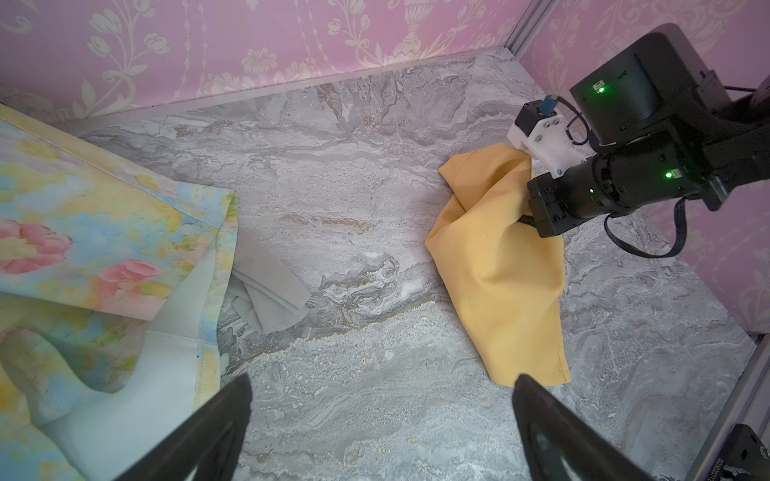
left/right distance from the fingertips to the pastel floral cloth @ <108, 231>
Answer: left 21.8cm
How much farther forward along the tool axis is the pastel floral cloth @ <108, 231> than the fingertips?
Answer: ~13.7cm
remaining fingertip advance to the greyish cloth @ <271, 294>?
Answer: ~17.0cm
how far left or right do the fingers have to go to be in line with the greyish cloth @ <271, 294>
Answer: left 11.5cm
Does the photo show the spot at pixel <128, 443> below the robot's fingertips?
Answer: yes
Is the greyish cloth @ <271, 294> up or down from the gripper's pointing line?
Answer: down
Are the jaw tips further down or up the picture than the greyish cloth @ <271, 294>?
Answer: down
